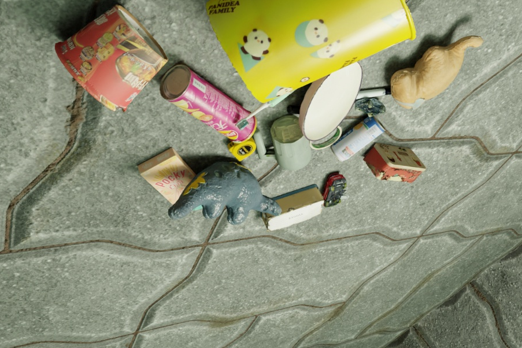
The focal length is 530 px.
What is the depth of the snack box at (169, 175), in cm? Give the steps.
Edge pixels: (140, 163), (177, 200)
Actual size ≈ 11.3 cm
Apparent size = sqrt((177 - 140)^2 + (200 - 163)^2) = 52 px
Depth = focal length * actual size / apparent size = 530 * 11.3 / 52 = 115.2 cm
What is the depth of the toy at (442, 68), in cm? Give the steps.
Edge pixels: (394, 99), (481, 37)
Actual size ≈ 24.0 cm
Apparent size = sqrt((481 - 394)^2 + (99 - 37)^2) = 107 px
Depth = focal length * actual size / apparent size = 530 * 24.0 / 107 = 118.9 cm
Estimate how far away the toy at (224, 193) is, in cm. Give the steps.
Edge pixels: (176, 201), (281, 212)
Actual size ≈ 23.8 cm
Apparent size = sqrt((281 - 176)^2 + (212 - 201)^2) = 106 px
Depth = focal length * actual size / apparent size = 530 * 23.8 / 106 = 119.0 cm
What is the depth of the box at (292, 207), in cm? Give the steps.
Edge pixels: (263, 218), (322, 197)
Actual size ≈ 17.3 cm
Apparent size = sqrt((322 - 263)^2 + (218 - 197)^2) = 63 px
Depth = focal length * actual size / apparent size = 530 * 17.3 / 63 = 145.5 cm
